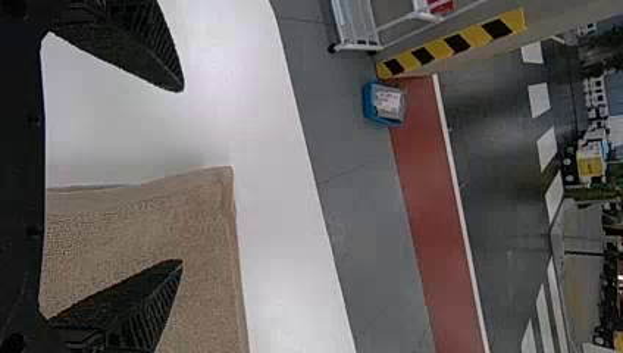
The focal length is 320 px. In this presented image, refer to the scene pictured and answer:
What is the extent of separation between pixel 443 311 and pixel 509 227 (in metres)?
1.990

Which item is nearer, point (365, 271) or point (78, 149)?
point (78, 149)

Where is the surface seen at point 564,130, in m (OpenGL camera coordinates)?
(6.352, 1.130, -7.897)

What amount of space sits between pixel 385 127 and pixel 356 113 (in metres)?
0.307

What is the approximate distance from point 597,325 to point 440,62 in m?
9.085

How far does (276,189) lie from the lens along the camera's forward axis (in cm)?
35.1

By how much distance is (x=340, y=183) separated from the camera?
165.8cm

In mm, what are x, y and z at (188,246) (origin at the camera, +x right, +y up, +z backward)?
(-106, -62, -274)

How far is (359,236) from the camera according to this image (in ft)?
5.654

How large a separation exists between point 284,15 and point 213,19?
133.4 cm

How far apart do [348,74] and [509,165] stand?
3212mm

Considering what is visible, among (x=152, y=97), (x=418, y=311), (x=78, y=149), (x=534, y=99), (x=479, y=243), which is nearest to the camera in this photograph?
(x=78, y=149)

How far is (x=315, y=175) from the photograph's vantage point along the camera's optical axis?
153.8cm

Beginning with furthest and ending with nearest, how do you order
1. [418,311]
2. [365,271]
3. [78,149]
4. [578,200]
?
[578,200]
[418,311]
[365,271]
[78,149]

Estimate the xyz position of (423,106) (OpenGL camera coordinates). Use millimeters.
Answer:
(868, 530, -2455)

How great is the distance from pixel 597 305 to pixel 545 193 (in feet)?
16.395

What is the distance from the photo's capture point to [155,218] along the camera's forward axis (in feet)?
0.838

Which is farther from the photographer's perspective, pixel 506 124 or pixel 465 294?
pixel 506 124

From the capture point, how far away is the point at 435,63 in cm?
207.1

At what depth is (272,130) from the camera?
35.5 cm

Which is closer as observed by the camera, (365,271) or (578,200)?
(365,271)

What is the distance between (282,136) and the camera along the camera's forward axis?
14.31 inches

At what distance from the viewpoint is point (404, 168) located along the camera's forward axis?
214.9cm
